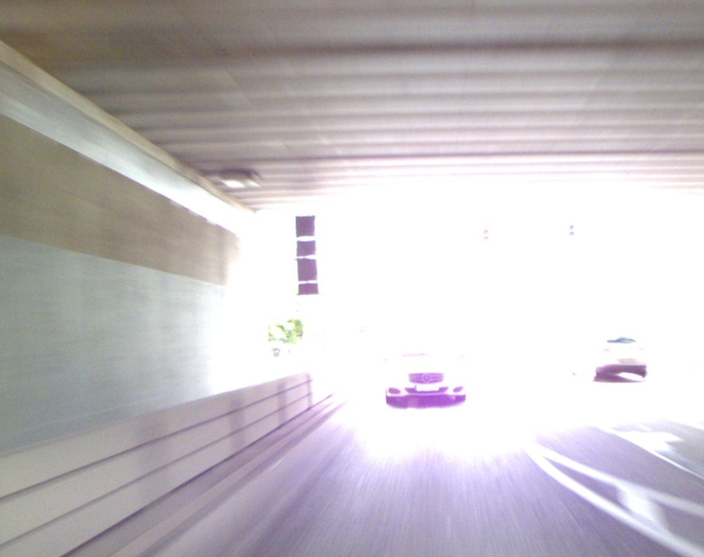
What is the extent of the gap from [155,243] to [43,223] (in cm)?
289

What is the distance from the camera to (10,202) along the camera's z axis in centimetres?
748

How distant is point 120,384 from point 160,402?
1.33 meters

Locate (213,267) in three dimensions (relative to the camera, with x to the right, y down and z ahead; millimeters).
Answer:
(-2888, -150, 13424)

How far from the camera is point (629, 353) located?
571 inches

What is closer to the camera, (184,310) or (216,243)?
(184,310)

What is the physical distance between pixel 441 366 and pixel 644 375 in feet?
19.5

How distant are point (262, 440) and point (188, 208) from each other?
580 centimetres

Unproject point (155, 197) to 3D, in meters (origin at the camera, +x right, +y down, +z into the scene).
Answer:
(-3.29, -1.31, 10.98)

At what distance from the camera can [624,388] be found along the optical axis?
1503 cm

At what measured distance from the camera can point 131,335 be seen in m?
9.76

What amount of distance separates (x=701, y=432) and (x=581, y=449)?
2.39 metres

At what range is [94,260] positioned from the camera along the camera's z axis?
29.6 ft

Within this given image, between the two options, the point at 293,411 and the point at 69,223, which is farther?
the point at 293,411

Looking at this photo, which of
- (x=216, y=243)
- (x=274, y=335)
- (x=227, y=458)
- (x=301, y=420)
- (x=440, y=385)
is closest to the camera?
(x=227, y=458)

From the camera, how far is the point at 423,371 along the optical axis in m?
12.7

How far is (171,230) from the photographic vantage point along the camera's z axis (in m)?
11.5

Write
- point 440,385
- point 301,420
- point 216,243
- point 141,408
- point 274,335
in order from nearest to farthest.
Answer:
point 141,408
point 301,420
point 440,385
point 216,243
point 274,335

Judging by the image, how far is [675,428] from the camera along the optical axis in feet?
28.3

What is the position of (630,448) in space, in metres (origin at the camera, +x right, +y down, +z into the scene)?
(3.91, 2.37, 7.38)

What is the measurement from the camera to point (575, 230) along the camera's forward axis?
2207 cm

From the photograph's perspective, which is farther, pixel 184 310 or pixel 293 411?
pixel 184 310

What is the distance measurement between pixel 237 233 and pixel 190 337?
12.7 ft
